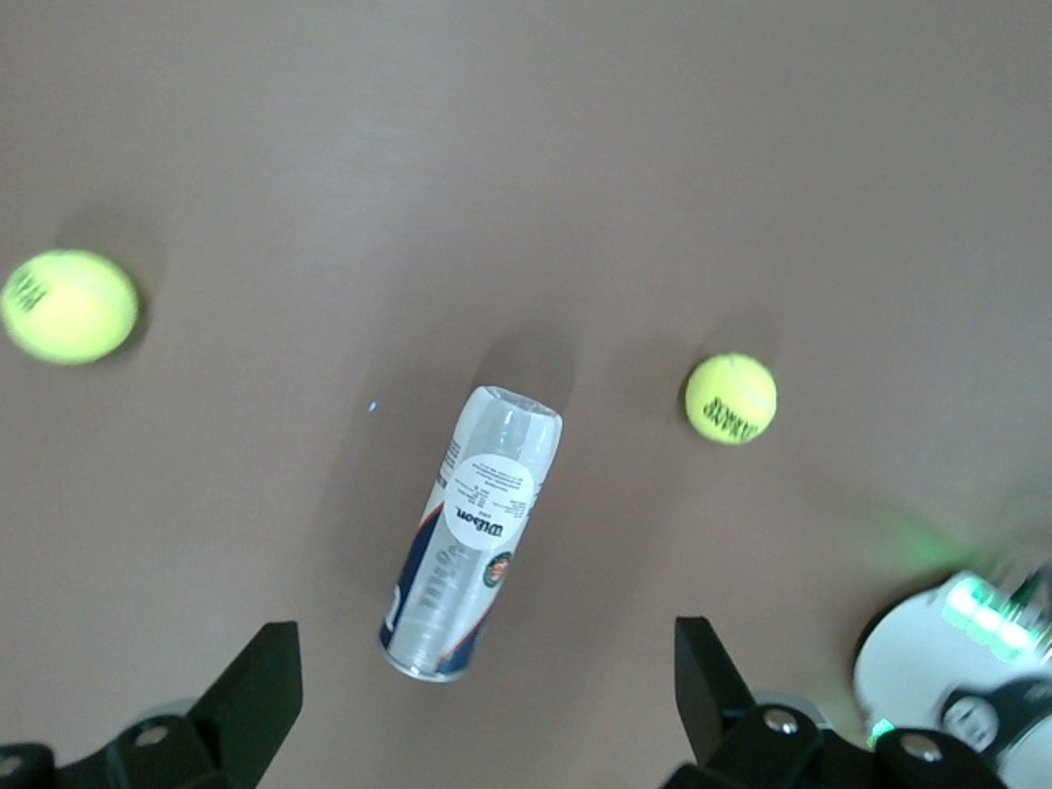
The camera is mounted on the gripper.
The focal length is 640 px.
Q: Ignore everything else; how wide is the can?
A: Around 69 mm
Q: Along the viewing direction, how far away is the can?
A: Around 434 mm
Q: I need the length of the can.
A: Around 216 mm
